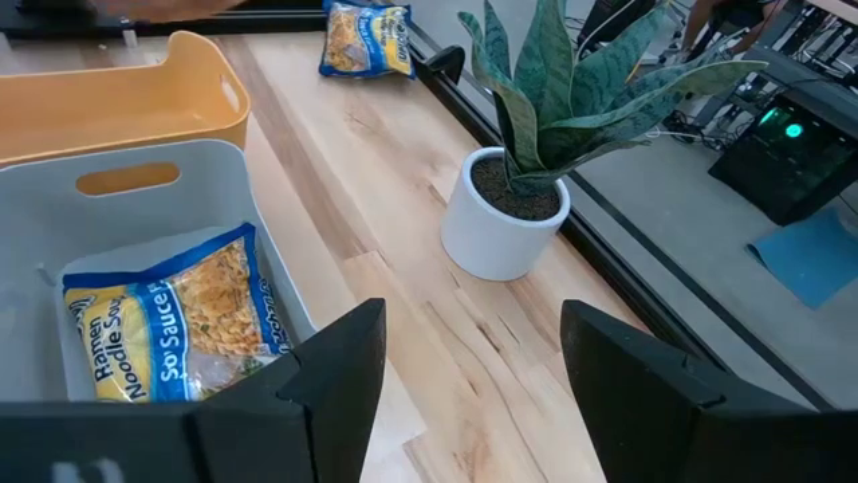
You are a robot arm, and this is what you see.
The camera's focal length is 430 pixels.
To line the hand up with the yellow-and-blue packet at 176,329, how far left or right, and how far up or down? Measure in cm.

Roughly 15.9 centimetres to the left and 7.8 centimetres down.

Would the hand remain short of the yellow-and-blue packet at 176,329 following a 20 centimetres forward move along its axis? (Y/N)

N

